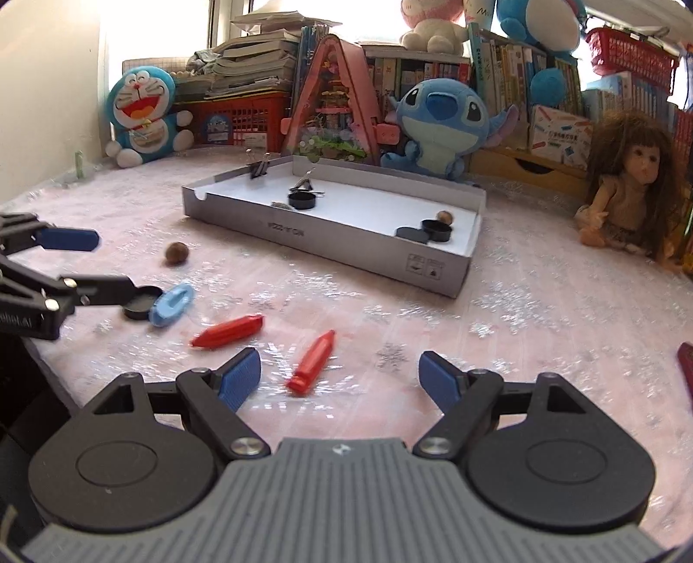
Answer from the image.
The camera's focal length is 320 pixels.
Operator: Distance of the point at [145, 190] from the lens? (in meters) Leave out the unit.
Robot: 0.423
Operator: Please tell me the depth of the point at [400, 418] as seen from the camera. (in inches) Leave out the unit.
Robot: 5.6
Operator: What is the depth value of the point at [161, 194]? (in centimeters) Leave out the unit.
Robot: 40.3
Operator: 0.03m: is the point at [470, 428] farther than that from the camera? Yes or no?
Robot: Yes
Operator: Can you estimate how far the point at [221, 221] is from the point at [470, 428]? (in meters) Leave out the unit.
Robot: 0.299
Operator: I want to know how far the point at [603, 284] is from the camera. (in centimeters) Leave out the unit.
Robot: 26.2
